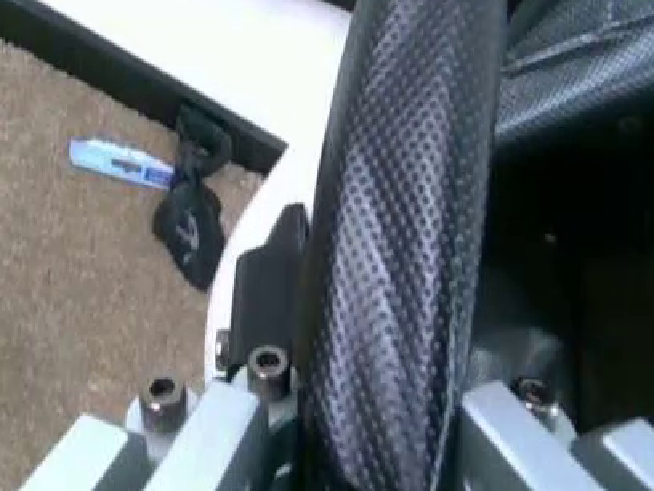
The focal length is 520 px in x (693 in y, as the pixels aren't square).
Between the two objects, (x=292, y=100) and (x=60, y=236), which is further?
(x=292, y=100)

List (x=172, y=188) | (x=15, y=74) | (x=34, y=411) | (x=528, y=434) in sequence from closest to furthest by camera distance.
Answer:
1. (x=528, y=434)
2. (x=34, y=411)
3. (x=15, y=74)
4. (x=172, y=188)

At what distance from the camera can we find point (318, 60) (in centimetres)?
47.6

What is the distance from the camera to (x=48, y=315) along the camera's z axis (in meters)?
0.420

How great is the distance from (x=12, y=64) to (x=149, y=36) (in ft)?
0.436

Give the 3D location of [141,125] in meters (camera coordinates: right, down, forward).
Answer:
(-0.193, -0.093, 0.520)

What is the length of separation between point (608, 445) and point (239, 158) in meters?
0.519

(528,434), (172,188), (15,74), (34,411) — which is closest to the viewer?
(528,434)

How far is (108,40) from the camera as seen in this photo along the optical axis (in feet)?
1.511

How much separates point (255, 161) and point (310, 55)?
139 mm

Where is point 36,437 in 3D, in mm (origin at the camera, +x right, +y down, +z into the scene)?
(-233, 115, 390)

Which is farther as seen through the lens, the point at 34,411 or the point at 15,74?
the point at 15,74

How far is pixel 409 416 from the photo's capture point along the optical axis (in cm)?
8.2

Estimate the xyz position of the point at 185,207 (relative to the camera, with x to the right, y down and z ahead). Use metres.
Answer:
(-0.147, -0.029, 0.523)

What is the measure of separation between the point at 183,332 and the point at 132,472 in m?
0.433

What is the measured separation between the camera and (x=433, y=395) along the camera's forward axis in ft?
0.269

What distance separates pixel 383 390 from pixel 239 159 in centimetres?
51.4

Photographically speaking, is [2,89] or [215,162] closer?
[2,89]

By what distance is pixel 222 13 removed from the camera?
437 millimetres

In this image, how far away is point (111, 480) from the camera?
2.89 inches

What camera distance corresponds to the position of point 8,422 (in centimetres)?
38.0

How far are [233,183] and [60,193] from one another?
0.616 ft

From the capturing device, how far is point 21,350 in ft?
1.308
